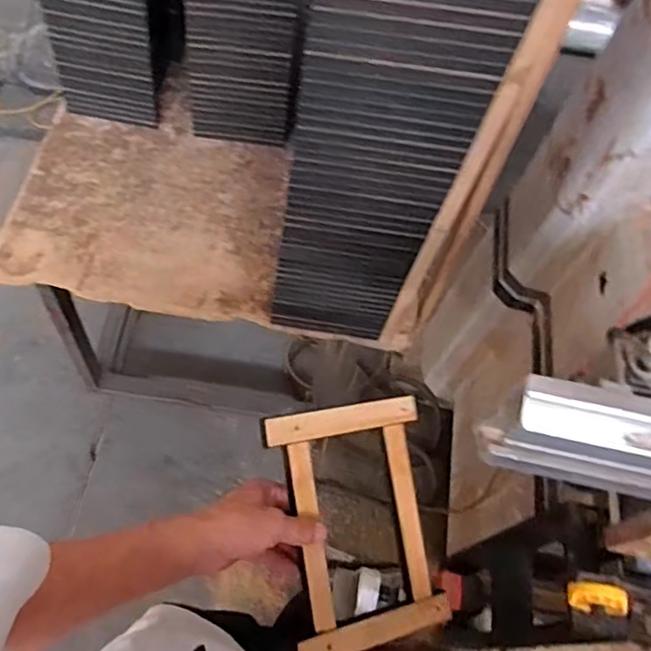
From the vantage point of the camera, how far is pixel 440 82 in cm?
58.8

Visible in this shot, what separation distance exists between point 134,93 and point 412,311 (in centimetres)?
69.9

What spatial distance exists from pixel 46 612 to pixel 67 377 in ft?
4.516

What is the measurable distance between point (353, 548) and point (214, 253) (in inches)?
36.54

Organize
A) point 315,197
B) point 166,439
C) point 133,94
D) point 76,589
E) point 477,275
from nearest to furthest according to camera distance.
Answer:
point 76,589 → point 315,197 → point 133,94 → point 477,275 → point 166,439

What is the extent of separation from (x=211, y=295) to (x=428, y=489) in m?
0.915

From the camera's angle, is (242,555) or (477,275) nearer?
(242,555)

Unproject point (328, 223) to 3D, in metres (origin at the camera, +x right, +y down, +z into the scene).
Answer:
(-0.002, -0.132, 0.790)

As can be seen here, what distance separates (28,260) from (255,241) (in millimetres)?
403

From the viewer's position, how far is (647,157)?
0.920 meters

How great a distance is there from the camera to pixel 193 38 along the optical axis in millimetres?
1036

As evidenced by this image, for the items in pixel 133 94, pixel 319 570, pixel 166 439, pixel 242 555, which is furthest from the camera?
pixel 166 439

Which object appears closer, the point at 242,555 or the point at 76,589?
the point at 76,589

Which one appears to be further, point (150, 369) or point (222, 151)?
point (150, 369)

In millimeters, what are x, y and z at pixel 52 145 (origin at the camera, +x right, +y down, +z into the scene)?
(-547, -357, 1142)

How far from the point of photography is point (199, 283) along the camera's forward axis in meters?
1.044

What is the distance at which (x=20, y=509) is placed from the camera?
1.466 metres

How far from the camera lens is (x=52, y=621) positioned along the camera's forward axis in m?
0.448

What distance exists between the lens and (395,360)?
192.7cm

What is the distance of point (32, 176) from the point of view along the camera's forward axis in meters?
1.098

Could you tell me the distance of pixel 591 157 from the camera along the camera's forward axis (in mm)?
965

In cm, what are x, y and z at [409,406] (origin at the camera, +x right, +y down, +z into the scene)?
(8.7, 9.0, 68.8)

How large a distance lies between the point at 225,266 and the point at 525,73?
0.624 meters
